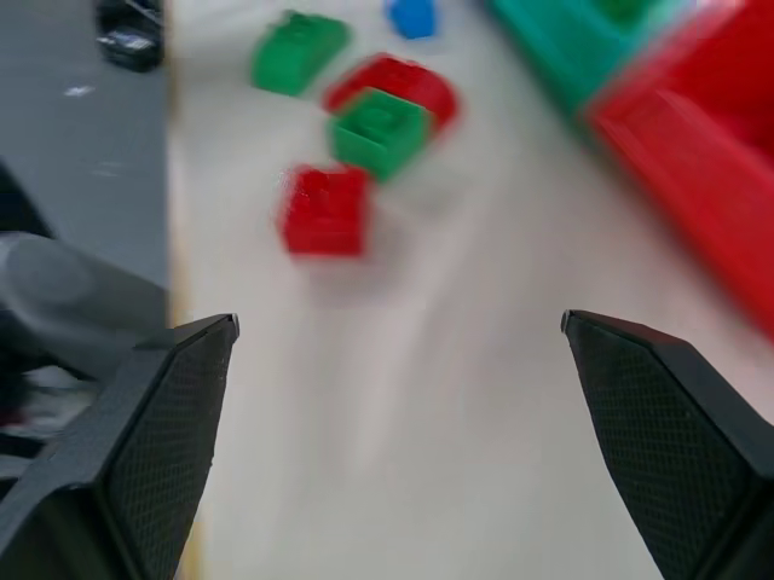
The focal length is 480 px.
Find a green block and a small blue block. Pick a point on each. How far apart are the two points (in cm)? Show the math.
Green block: at (292, 54), depth ≈ 24.6 cm
Small blue block: at (413, 21), depth ≈ 27.6 cm
Offset across the image ≈ 7.3 cm
Depth offset = 27.6 − 24.6 = 3.0 cm
Straight-line distance = √(offset across the image² + depth offset²) = √(7.3² + 3.0²) = 7.9 cm
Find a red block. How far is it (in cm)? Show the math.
Location: (413, 83)
Opposite edges: (343, 80), (457, 101)
Size in pixels = √((457 − 343)² + (101 − 80)²) = 116 px
Actual size ≈ 5.7 cm
Distance = focal length × actual size / size in pixels = 480 × 5.7 / 116 = 23.6 cm
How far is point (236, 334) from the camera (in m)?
0.108
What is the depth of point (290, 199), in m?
0.187
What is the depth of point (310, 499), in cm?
13.7
